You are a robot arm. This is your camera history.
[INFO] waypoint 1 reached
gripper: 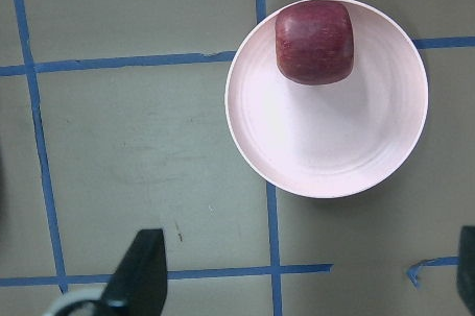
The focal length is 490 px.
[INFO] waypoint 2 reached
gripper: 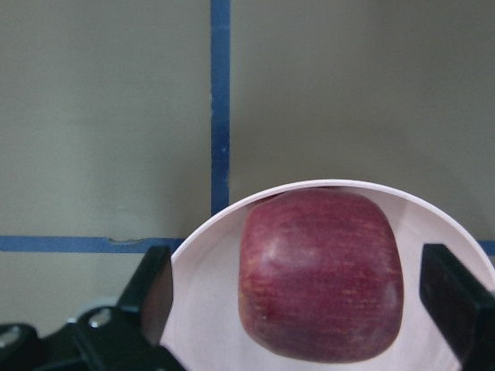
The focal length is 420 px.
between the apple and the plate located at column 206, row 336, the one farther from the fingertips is the plate.
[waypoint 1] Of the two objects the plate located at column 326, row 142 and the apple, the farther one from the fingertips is the plate.
